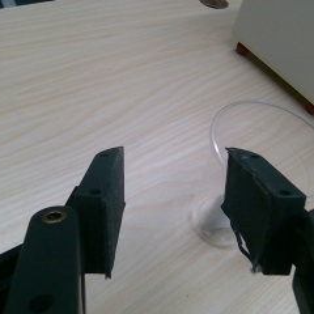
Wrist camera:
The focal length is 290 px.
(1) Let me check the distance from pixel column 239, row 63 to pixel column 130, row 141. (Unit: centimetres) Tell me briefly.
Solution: Straight-line distance, pixel column 239, row 63 to pixel column 130, row 141: 20.0 centimetres.
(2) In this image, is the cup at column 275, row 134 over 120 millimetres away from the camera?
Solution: yes
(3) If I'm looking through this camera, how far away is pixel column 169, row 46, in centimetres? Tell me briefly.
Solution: Relative to the camera, pixel column 169, row 46 sits at a depth of 37.1 centimetres.
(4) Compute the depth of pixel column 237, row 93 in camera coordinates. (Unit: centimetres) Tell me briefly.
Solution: Relative to the camera, pixel column 237, row 93 sits at a depth of 32.9 centimetres.
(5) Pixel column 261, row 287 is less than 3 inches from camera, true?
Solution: no
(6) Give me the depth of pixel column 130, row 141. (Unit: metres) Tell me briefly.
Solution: The distance from the camera to pixel column 130, row 141 is 0.263 metres.
